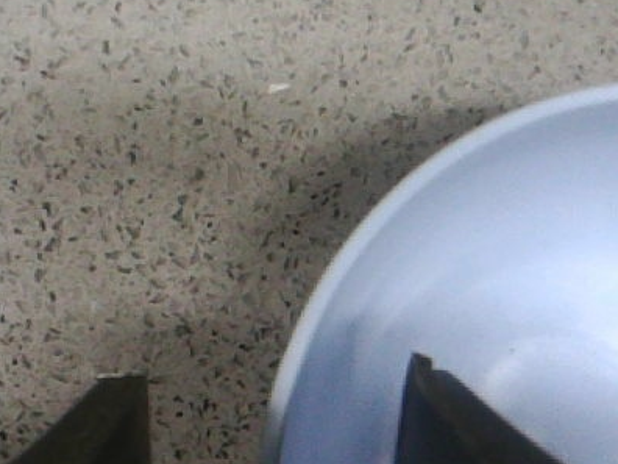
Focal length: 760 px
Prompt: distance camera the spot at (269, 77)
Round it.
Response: 0.18 m

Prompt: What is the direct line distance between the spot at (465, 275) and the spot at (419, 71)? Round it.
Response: 0.05 m

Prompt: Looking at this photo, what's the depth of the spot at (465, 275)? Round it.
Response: 0.16 m

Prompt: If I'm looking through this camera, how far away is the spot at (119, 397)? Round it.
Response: 0.10 m

